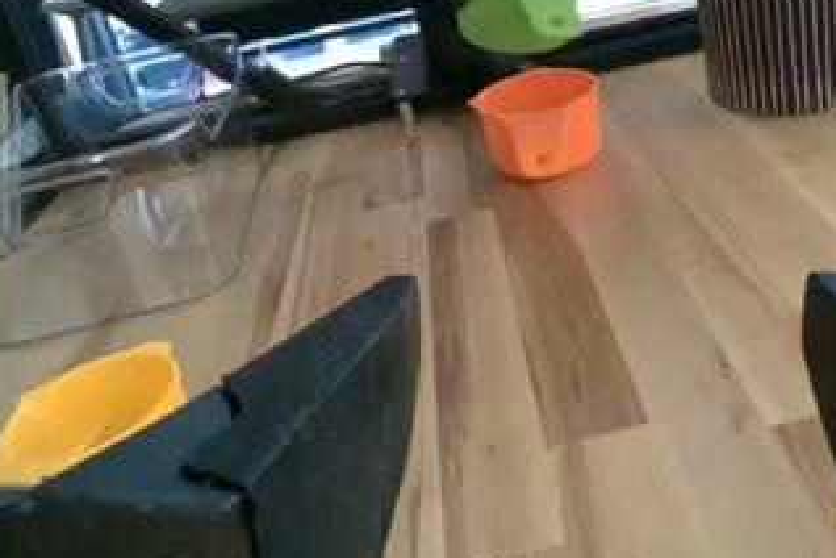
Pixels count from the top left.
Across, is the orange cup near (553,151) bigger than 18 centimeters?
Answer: nope
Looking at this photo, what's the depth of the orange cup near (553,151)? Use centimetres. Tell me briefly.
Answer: That's 57.8 centimeters.
